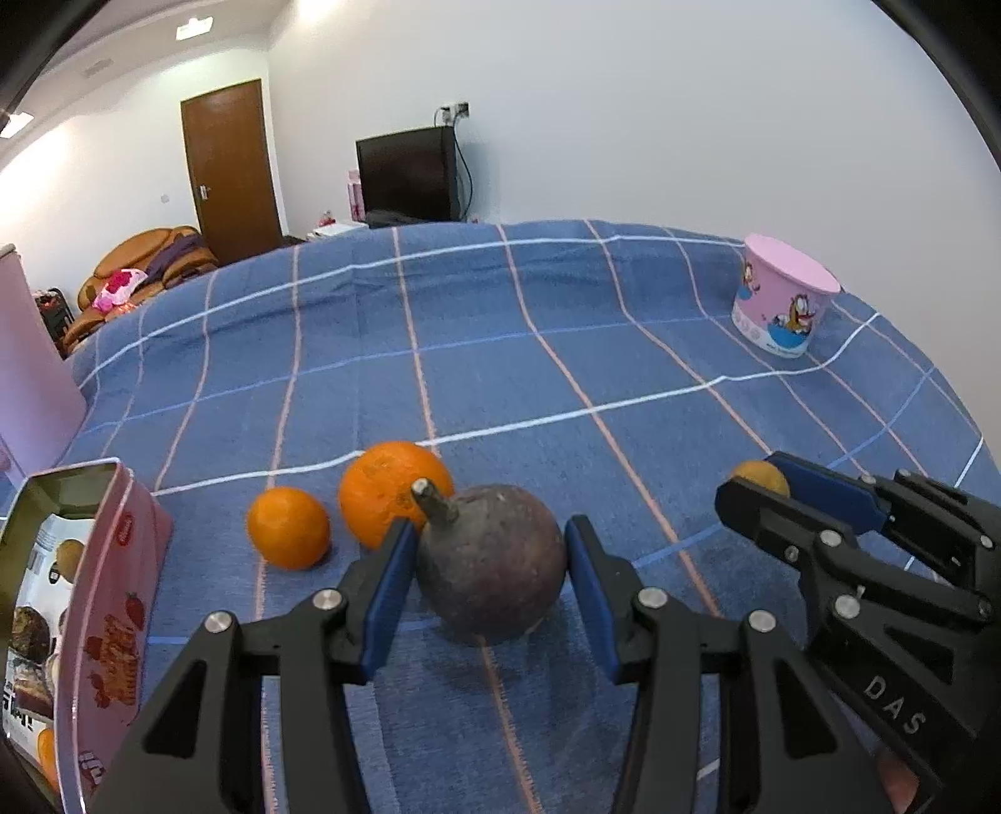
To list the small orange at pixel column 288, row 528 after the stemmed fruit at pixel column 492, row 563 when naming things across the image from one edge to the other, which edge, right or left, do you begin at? right
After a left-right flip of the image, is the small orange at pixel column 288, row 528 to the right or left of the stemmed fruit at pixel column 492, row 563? right
